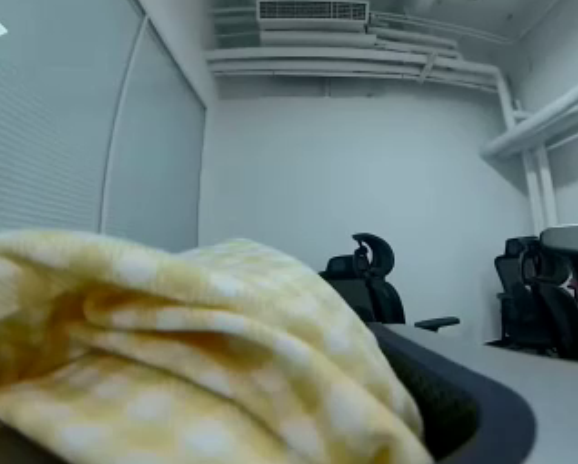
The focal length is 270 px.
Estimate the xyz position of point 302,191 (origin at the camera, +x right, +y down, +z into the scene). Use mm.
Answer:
(118, -355, 2430)

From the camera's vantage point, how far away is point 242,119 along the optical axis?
8.346ft

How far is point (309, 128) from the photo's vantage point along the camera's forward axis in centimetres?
250.1

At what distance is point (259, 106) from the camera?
8.398ft

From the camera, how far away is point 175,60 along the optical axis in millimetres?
1611

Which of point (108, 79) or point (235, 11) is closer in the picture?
point (108, 79)

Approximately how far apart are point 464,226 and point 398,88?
1.599 metres

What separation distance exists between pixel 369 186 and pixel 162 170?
5.601 ft

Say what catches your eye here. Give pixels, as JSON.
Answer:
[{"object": "garment", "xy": [139, 366]}]

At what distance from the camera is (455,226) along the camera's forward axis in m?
2.309

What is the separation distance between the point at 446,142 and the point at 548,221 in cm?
125.3

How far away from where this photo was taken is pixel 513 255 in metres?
1.846

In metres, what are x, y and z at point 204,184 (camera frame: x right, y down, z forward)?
(-0.725, -0.390, 2.312)

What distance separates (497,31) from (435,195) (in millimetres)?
2032

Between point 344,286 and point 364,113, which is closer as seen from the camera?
point 344,286

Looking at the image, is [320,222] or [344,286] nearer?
[344,286]

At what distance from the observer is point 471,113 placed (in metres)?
2.405

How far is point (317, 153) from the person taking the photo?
2465mm
